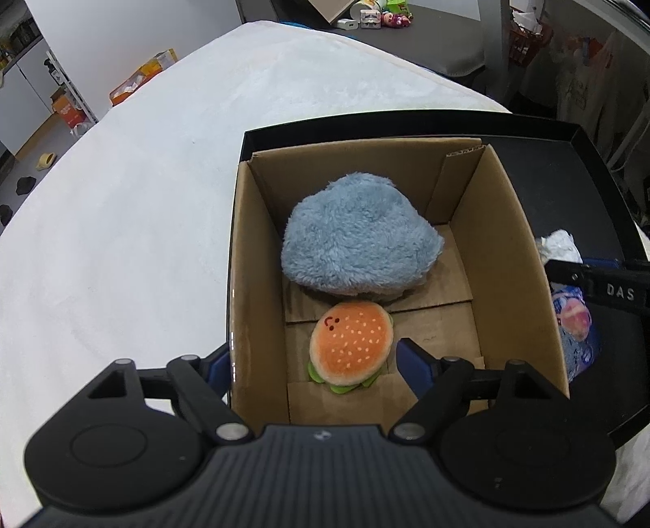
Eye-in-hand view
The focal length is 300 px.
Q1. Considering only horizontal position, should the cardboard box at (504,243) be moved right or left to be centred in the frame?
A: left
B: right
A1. A

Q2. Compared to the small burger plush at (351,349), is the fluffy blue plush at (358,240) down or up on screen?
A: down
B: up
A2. B

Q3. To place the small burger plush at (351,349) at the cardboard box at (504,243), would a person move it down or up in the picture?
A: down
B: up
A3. B

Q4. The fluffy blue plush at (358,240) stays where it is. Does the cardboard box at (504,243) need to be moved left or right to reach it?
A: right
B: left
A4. B

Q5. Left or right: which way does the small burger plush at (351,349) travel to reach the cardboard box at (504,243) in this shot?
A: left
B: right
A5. B

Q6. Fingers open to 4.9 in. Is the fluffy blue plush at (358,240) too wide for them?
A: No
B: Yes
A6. A

